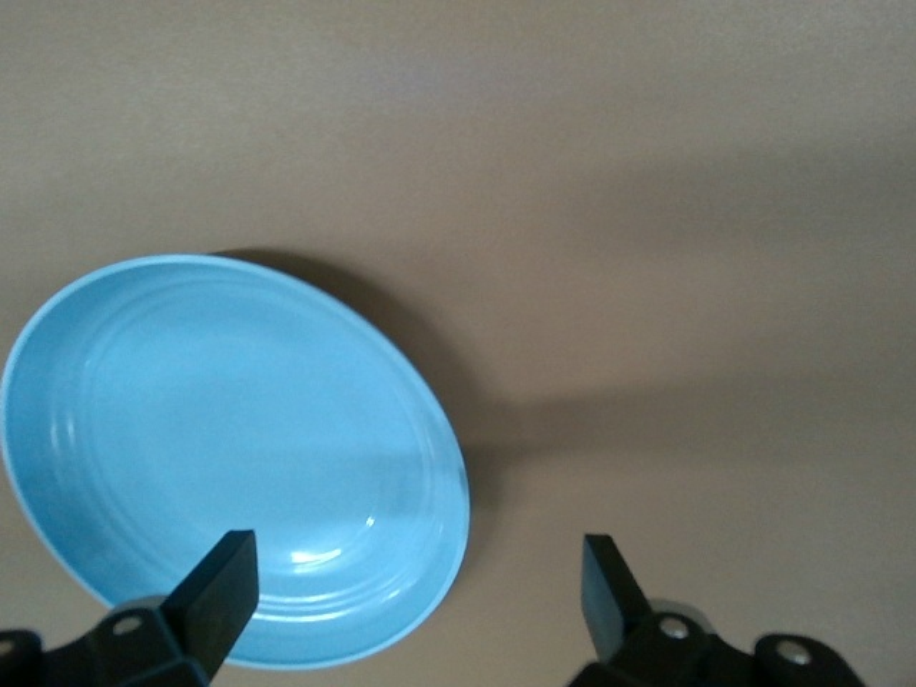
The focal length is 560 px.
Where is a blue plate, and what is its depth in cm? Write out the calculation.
Location: (213, 445)
Edge pixels: (10, 352), (459, 563)
Apparent span = sqrt((459 - 10)^2 + (563 - 352)^2) = 496 px
Real span ≈ 19.5 cm
Depth = focal length * real span / apparent span = 560 * 19.5 / 496 = 22.0 cm
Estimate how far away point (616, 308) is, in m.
0.21
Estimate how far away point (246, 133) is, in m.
0.20
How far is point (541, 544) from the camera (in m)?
0.25
